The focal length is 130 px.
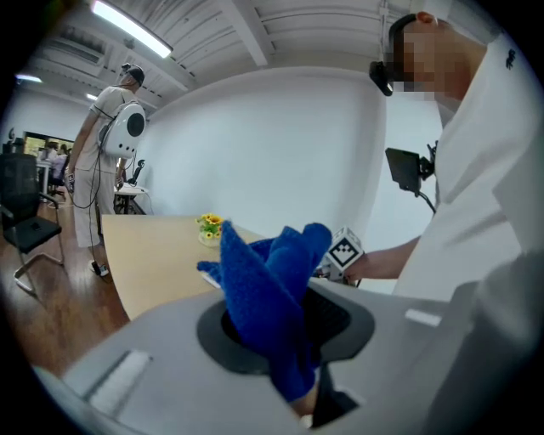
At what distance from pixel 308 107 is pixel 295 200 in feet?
2.88

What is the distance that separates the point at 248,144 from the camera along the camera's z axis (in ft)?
3.78

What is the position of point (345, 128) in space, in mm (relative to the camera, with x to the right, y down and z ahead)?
(580, -711, 849)

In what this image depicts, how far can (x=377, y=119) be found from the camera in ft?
2.44

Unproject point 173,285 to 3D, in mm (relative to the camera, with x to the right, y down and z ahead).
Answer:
(-305, 211, 302)

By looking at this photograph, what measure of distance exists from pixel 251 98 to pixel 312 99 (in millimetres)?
693

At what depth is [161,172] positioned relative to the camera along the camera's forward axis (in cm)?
175.0

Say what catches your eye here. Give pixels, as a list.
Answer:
- blue cloth [270,285]

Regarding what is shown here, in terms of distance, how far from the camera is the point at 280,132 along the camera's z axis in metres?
1.04

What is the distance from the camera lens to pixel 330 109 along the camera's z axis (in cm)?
87.6

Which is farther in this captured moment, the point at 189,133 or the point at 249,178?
the point at 189,133

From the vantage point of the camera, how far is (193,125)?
1471 millimetres

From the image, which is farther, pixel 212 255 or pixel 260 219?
pixel 260 219

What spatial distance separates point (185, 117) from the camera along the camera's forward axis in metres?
1.56

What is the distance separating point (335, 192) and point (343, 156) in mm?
294

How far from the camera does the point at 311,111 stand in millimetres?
933

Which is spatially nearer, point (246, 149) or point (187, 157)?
point (246, 149)

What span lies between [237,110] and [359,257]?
172.1cm
